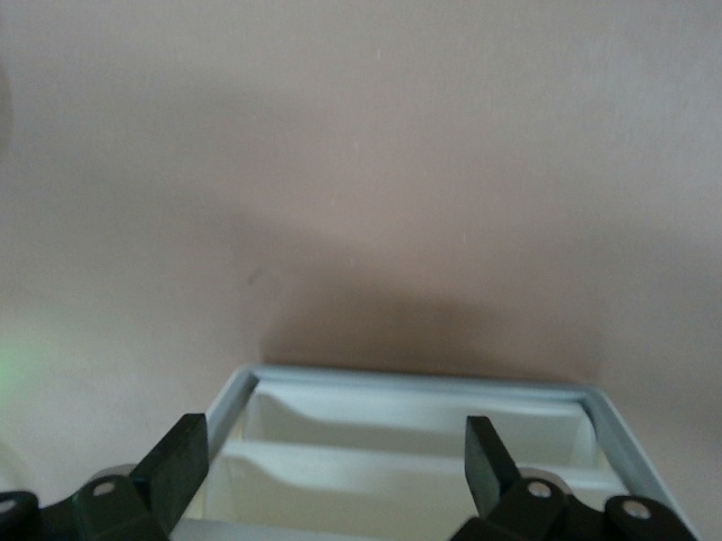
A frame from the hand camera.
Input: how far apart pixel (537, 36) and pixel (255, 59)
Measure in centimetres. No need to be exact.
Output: about 17 cm
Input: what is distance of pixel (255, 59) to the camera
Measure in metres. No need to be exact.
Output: about 0.27 m
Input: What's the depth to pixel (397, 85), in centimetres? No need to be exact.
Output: about 27 cm
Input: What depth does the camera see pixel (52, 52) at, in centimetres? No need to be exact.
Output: about 29 cm
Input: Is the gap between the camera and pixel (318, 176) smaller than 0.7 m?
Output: yes
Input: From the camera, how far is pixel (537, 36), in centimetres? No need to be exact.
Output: about 25 cm
